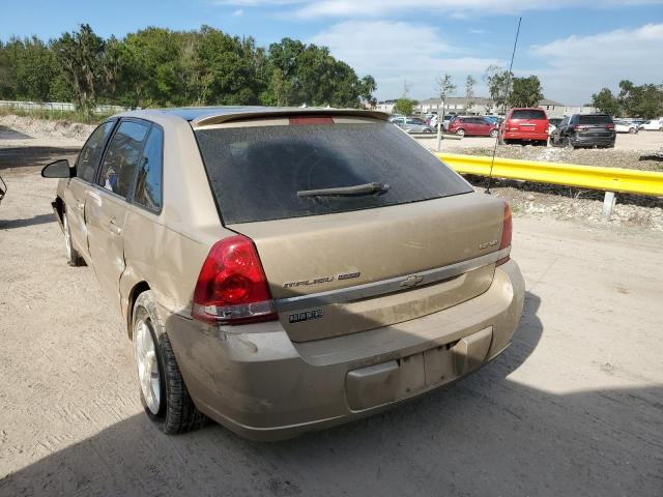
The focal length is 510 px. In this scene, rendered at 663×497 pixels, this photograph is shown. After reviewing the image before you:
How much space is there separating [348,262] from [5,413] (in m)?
2.25

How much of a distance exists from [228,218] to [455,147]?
19878 millimetres

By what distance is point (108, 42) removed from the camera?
6894 cm

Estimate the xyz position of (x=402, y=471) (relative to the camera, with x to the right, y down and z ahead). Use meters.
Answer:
(0.34, 1.06, 2.44)

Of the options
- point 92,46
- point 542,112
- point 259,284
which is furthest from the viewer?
point 92,46

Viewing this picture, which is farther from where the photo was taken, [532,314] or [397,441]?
[532,314]

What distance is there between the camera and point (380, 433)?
2.74m

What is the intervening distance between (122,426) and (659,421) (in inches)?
117

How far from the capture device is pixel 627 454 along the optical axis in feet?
8.42

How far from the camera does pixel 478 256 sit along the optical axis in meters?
2.74

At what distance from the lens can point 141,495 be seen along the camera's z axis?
7.55 feet

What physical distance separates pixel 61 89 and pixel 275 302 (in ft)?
274

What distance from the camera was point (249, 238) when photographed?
6.93 feet

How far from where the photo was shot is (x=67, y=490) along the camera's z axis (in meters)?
2.35

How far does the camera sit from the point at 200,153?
2.49 m

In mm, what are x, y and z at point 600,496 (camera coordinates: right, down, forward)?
(1191, 1099, 2273)

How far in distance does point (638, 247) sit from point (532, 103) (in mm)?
67665

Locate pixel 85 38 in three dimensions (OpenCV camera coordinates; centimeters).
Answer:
(-3039, -2591, 6341)

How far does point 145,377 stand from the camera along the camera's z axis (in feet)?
9.63

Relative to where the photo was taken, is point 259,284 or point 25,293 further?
point 25,293

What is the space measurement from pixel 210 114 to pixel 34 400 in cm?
202

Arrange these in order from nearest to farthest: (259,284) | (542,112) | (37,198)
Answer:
(259,284) → (37,198) → (542,112)

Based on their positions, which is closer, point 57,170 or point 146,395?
point 146,395
